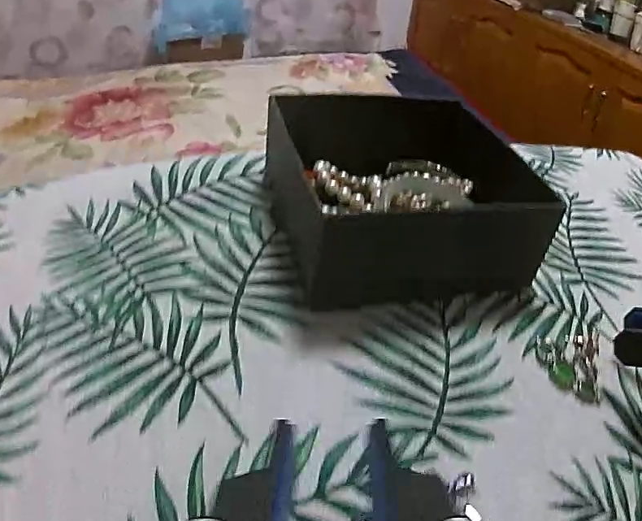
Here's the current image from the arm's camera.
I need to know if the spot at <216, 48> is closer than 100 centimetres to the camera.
no
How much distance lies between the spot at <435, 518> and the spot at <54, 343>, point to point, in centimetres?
around 19 centimetres
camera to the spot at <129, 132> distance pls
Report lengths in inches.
around 38 inches
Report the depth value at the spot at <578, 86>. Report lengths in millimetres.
around 1397 millimetres
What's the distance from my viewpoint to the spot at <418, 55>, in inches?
around 86 inches
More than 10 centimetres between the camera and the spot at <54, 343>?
yes
